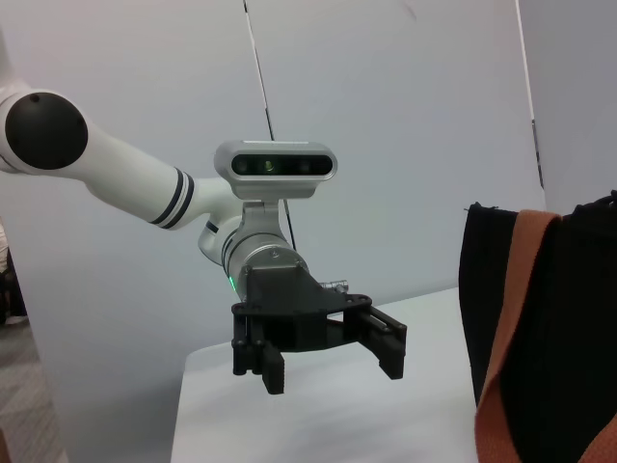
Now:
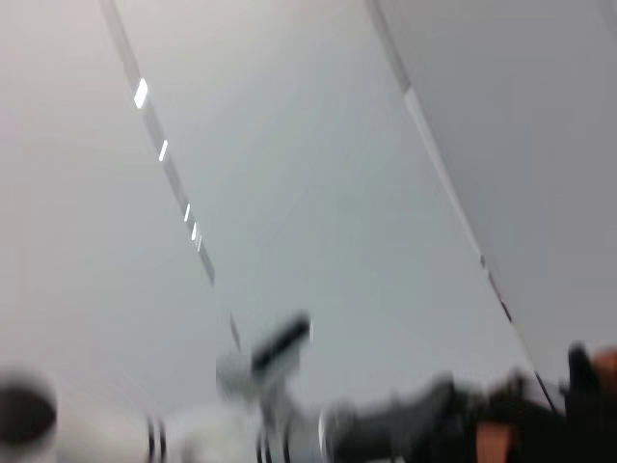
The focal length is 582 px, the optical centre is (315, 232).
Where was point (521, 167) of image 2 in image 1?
[597, 18]
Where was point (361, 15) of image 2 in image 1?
out of view
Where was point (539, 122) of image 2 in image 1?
out of view
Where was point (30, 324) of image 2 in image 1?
[71, 76]
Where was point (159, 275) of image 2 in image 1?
[202, 55]
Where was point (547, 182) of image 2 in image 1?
out of view
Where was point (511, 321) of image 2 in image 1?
[536, 178]
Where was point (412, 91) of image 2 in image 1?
out of view
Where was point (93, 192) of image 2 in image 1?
out of view
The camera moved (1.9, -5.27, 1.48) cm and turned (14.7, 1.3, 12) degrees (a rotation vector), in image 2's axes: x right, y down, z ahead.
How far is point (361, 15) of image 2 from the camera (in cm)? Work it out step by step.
In image 1: out of view, so can't triangulate
Depth ≈ 89.8 cm
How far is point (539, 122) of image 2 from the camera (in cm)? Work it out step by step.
In image 1: out of view, so can't triangulate
Depth ≈ 78.4 cm
